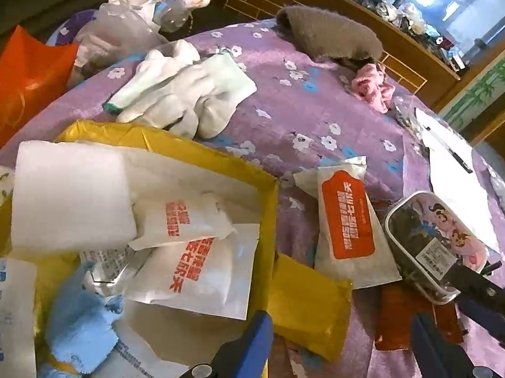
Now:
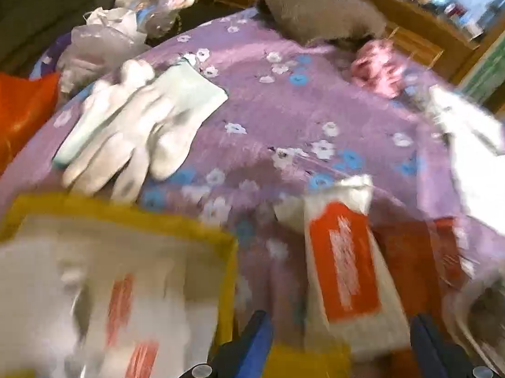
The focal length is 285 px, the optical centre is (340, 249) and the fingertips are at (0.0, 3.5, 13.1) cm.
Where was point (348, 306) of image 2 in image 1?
[349, 248]
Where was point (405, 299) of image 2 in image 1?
[393, 250]
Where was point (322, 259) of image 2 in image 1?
[331, 211]
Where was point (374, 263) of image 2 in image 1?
[370, 218]
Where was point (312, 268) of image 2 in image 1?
[323, 218]
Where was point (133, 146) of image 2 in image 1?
[185, 108]
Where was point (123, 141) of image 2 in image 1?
[177, 102]
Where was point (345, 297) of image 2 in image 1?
[348, 241]
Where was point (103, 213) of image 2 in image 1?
[165, 147]
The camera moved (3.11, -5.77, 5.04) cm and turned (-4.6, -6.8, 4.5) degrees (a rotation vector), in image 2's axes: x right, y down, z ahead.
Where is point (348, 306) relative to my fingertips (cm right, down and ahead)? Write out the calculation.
Match in image 1: (349, 248)
Lens distortion: small
With the camera's turn undone = (349, 248) rotated by (4.6, 6.8, -4.5) degrees = (382, 223)
Shift in y = 223 - 306 = -83 px
Pixels from centre = 223 - 249 = -26 px
Depth = (focal length × move down - pixels from centre × move ahead) / shift = (285 × (-5.77) - (-26) × 5.04) / (-83) = (-1644.45 - (-131.04)) / (-83) = -1513.41 / (-83) = 18.2 cm
Right of the camera = (x - centre x) × depth / focal length = (348 - 340) × 18.2 / 285 = 0.5 cm
Down from the camera = (y - centre y) × depth / focal length = (306 - 249) × 18.2 / 285 = 3.6 cm
Offset = (right, down, depth) - fingertips = (0.5, 3.6, 18.2) - (0.0, 3.5, 13.1) = (0.5, 0.1, 5.1) cm
If I closed now, would that point be between the fingertips? no
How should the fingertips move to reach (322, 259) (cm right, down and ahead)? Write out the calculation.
Match in image 1: (331, 211)
Lens distortion: small
With the camera's turn undone = (331, 211) rotated by (4.6, 6.8, -4.5) degrees = (361, 187)
Shift in y = 187 - 259 = -72 px
Pixels from centre = 187 - 249 = -62 px
Depth = (focal length × move down - pixels from centre × move ahead) / shift = (285 × (-5.77) - (-62) × 5.04) / (-72) = (-1644.45 - (-312.48)) / (-72) = -1331.97 / (-72) = 18.5 cm
Right of the camera = (x - centre x) × depth / focal length = (322 - 340) × 18.5 / 285 = -1.2 cm
Down from the camera = (y - centre y) × depth / focal length = (259 - 249) × 18.5 / 285 = 0.6 cm
Offset = (right, down, depth) - fingertips = (-1.2, 0.6, 18.5) - (0.0, 3.5, 13.1) = (-1.2, -2.9, 5.4) cm
If I closed now, would that point be between the fingertips? no
